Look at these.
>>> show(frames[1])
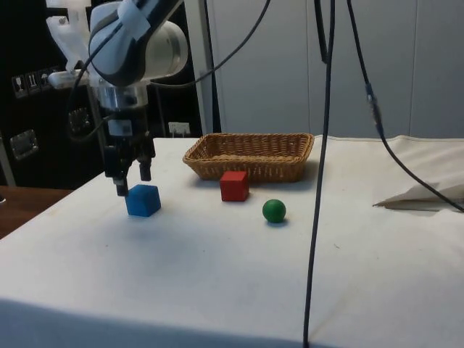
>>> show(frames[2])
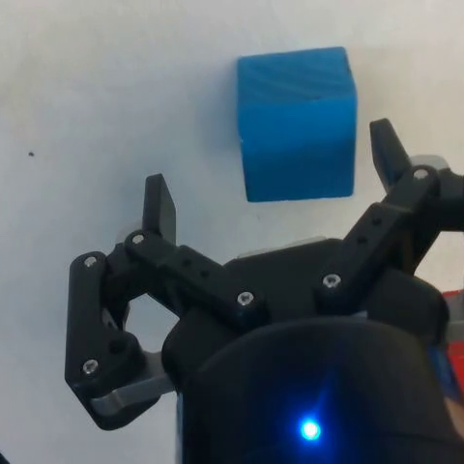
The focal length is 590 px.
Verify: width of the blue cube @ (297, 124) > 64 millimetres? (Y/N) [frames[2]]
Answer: N
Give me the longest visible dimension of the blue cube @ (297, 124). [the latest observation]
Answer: 68 millimetres
